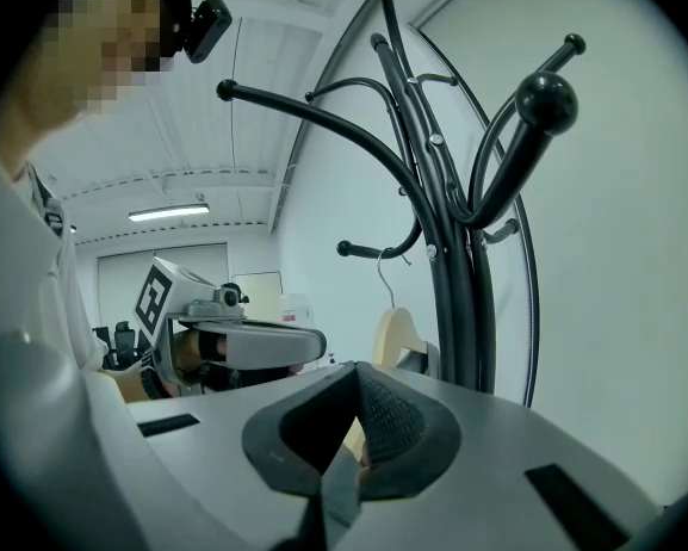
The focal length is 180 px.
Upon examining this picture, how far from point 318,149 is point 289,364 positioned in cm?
159.9

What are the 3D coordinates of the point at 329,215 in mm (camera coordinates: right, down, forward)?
(-100, -409, 1185)

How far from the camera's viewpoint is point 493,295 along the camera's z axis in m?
0.126

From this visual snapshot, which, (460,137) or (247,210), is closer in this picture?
(460,137)

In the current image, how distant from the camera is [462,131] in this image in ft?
1.043

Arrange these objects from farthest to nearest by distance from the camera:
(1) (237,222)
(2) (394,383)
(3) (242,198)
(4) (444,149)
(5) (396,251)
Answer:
(1) (237,222) → (3) (242,198) → (5) (396,251) → (4) (444,149) → (2) (394,383)

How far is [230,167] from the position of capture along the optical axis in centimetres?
195.3

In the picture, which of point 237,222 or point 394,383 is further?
point 237,222

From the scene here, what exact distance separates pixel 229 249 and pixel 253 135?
2826mm

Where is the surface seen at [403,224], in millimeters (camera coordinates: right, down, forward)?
(209, -179, 597)

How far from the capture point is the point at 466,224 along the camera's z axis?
103mm

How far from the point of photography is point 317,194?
137.1 centimetres

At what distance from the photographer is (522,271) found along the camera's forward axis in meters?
0.275

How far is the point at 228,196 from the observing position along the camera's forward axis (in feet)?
8.539

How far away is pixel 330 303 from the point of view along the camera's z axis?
1.294 metres

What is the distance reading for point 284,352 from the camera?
120 millimetres

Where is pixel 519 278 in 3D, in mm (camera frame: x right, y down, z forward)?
(365, 8, 279)

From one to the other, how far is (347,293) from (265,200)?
9.534 feet

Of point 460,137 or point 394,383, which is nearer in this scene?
point 394,383

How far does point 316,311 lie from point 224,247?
337.8 centimetres

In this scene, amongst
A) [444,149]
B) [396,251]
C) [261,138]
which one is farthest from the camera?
[261,138]

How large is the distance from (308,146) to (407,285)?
1.705 metres

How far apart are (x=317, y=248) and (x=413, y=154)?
52.20 inches
